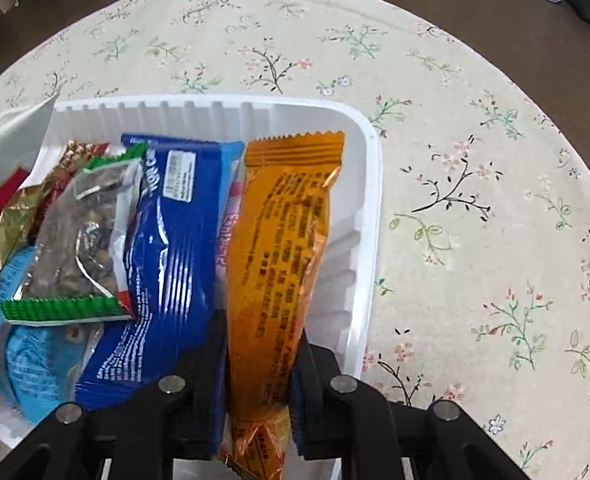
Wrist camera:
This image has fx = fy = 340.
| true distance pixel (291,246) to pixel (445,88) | 0.17 meters. |
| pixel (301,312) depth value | 0.09 meters. |
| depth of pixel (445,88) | 0.19 meters. |
